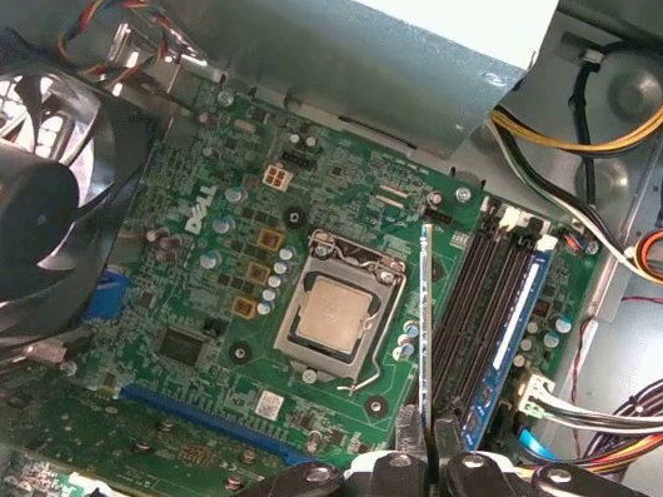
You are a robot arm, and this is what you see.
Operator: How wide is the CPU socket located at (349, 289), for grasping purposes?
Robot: 5.0 centimeters.
